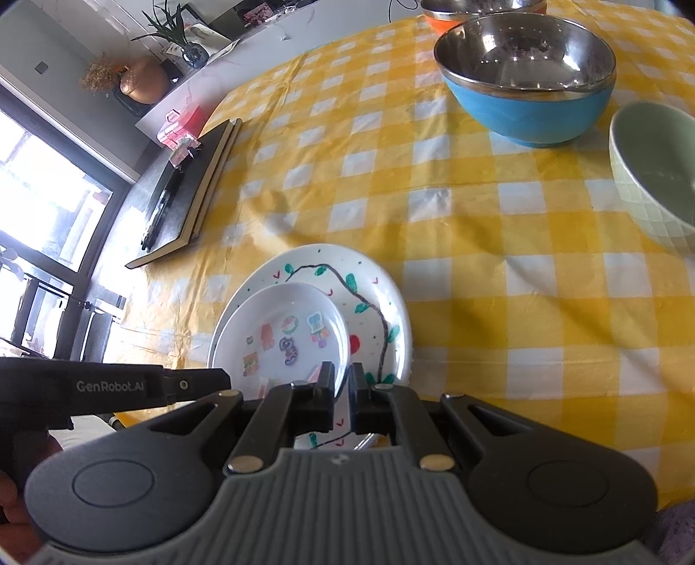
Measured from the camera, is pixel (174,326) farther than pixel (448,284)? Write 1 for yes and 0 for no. 1
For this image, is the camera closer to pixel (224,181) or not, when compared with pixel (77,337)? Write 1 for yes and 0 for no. 1
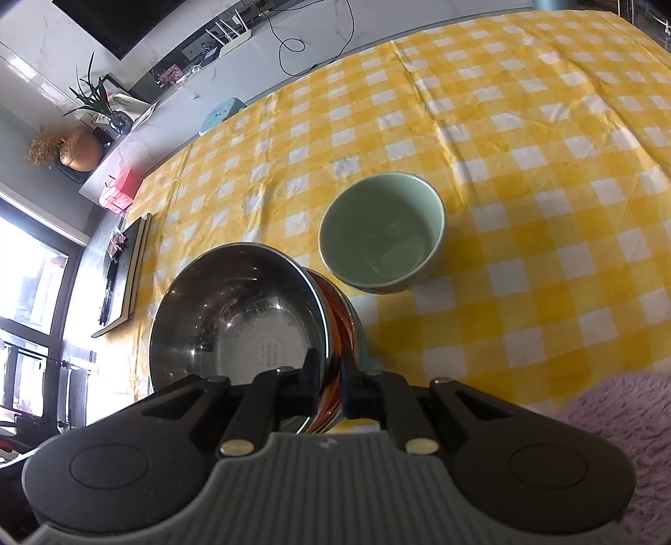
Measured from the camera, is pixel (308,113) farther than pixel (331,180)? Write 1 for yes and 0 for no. 1
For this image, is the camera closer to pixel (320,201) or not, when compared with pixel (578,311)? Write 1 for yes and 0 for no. 0
